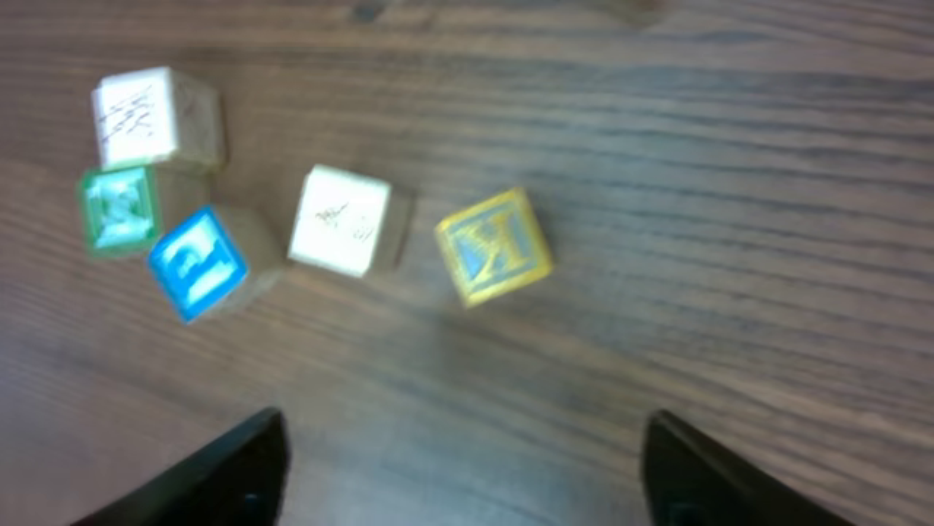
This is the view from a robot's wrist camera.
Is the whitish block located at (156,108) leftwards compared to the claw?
yep

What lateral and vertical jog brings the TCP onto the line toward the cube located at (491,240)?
9 mm right, then 15 mm up

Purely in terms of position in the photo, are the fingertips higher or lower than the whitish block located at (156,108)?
lower

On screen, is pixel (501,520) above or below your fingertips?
below

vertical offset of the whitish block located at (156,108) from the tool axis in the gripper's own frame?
51 mm up

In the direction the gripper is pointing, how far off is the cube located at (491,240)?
68 mm

